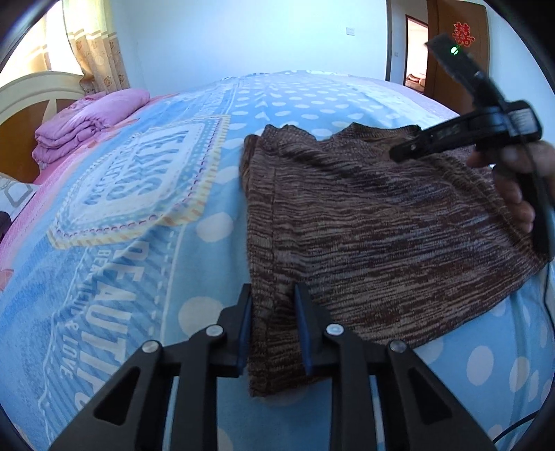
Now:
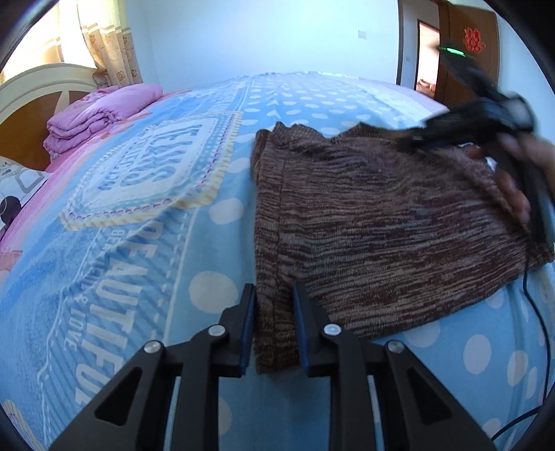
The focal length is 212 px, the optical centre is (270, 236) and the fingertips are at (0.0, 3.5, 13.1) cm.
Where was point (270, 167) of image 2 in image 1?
[260, 176]
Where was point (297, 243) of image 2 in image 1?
[292, 261]
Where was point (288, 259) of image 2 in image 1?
[284, 278]
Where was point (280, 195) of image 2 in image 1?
[272, 207]
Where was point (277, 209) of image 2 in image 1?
[270, 223]
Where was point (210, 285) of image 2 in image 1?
[201, 313]
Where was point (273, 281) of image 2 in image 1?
[270, 302]
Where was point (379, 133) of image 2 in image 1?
[372, 132]
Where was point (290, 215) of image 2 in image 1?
[284, 230]
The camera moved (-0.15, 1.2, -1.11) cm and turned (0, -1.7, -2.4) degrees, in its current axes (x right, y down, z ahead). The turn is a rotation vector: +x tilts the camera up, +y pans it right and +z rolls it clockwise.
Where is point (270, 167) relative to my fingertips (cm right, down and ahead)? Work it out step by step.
Same point in image 1: (260, 176)
Lens distortion: small
With the camera's turn undone = (260, 176) rotated by (0, 1.7, 2.4) degrees = (269, 176)
Parallax in y = 176 - 167 = 9 px, too small to triangulate
Depth ≈ 19.5 cm
Right of the camera ≈ 0.0 cm
Down from the camera ≈ -6.5 cm
From the fingertips = (right, down, depth) - fingertips = (0.0, -6.5, 19.5) - (0.0, 3.5, 13.1) = (0.0, -10.0, 6.4) cm
Between the fingers? no
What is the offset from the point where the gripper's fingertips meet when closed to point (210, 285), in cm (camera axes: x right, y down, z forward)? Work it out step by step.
Same point in image 1: (201, 313)
Lens distortion: too large to triangulate
Depth ≈ 12.6 cm
Right of the camera ≈ -3.7 cm
Down from the camera ≈ 3.1 cm
From the fingertips = (right, down, depth) - fingertips = (-3.7, 3.1, 12.6) - (0.0, 3.5, 13.1) = (-3.7, -0.4, -0.5) cm
Between the fingers? maybe
